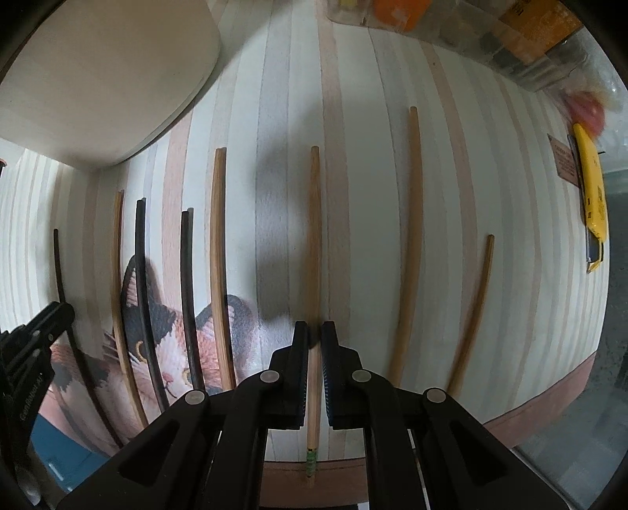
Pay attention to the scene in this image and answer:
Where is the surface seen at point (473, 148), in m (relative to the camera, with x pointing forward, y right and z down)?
(0.117, 0.103, -0.076)

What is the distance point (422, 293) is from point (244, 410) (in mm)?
104

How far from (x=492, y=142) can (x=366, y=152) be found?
10.0 centimetres

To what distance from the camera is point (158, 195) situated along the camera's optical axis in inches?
4.41

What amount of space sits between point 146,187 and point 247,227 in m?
0.07

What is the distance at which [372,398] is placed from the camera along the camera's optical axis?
0.06 m

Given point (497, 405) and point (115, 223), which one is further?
point (497, 405)

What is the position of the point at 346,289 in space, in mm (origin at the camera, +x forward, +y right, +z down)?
(119, 16, 11)

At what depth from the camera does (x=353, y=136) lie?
0.11 metres

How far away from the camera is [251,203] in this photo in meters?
0.12

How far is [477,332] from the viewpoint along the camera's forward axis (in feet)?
0.41

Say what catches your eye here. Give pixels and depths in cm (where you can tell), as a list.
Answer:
- yellow utility knife (592, 204)
- light wooden chopstick (314, 235): 11.7 cm

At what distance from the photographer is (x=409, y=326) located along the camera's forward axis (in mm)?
121

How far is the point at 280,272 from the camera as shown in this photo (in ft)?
0.39

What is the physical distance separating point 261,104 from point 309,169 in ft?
0.17

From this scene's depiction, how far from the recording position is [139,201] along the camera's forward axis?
0.11 meters
